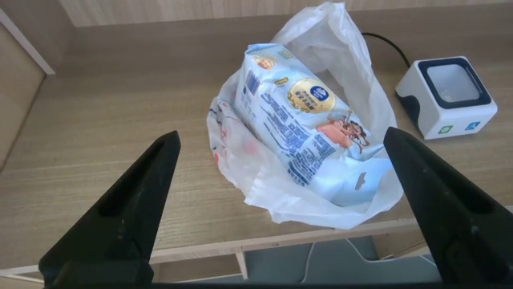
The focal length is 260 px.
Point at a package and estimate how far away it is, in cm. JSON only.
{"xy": [300, 153], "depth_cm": 29.1}
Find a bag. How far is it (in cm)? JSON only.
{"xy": [319, 35], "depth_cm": 41.7}
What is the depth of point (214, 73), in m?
0.458
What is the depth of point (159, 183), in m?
0.101
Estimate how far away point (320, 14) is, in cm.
37.4
